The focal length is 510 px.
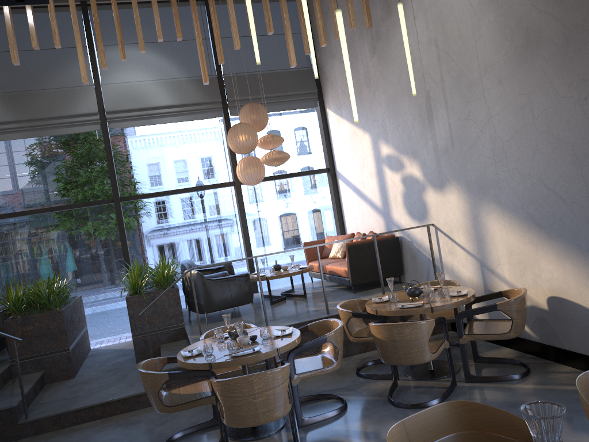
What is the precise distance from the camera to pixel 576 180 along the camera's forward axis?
430cm

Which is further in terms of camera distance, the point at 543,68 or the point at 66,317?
the point at 66,317

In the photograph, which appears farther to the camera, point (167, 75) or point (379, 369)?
point (167, 75)

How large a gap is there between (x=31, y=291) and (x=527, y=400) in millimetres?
5897

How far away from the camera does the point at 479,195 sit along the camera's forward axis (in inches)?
220

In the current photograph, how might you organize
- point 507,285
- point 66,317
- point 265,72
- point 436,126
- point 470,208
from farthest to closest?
point 265,72 → point 66,317 → point 436,126 → point 470,208 → point 507,285

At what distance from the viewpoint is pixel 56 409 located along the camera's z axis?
5.38 meters

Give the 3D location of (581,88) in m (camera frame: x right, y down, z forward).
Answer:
(2.31, -1.06, 4.11)

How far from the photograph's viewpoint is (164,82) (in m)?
8.82

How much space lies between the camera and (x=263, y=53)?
30.6 feet

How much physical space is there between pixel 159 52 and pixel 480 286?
652cm

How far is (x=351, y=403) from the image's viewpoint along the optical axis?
4.67 meters

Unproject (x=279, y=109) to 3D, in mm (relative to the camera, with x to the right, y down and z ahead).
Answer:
(-270, -2048, 9384)

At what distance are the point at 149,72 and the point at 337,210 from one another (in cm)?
412

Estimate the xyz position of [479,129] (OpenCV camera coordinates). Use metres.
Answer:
(1.96, -0.97, 5.40)

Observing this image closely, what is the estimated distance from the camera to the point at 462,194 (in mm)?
5878

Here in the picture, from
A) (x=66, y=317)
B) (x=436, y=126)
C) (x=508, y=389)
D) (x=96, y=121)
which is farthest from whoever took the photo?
(x=96, y=121)

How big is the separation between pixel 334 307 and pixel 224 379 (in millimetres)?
3231

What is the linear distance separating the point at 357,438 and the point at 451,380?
119cm

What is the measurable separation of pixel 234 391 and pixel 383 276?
14.1 feet

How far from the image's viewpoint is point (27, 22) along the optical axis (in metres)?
8.29

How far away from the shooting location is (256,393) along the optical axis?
3.50 metres
